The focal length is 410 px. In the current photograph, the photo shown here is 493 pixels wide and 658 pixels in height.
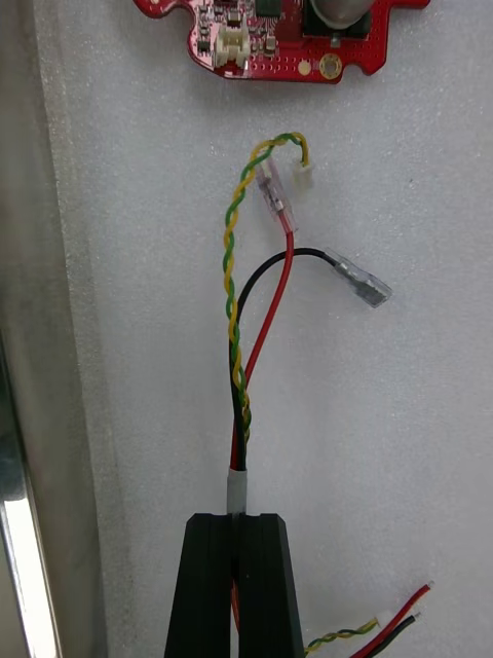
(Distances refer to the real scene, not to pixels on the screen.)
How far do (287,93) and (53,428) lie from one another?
117mm

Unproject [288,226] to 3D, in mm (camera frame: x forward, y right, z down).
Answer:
(117, 15, -29)

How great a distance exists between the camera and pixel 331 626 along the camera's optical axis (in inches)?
5.82

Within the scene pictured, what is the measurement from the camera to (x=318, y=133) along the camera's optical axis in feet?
0.369

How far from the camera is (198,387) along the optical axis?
0.130 metres

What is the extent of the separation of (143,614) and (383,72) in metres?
0.196

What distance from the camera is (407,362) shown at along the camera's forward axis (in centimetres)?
12.6

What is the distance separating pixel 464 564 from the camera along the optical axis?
14.0 centimetres

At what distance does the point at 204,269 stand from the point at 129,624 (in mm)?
136

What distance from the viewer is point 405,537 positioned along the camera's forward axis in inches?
5.47

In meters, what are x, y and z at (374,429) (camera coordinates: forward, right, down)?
(0.131, 0.044, 0.033)

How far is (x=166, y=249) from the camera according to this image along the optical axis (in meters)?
0.121

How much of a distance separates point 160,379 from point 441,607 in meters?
0.129

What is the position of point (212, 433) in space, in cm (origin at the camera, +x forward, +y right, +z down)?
(13.4, -0.8, 3.4)

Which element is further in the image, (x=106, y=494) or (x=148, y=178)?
(x=106, y=494)

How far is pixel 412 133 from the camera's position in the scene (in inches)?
4.39

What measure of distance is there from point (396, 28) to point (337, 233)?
55 millimetres

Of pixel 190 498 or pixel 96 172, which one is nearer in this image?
pixel 96 172

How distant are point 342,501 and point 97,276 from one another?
0.109 m

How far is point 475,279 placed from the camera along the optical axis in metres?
0.119
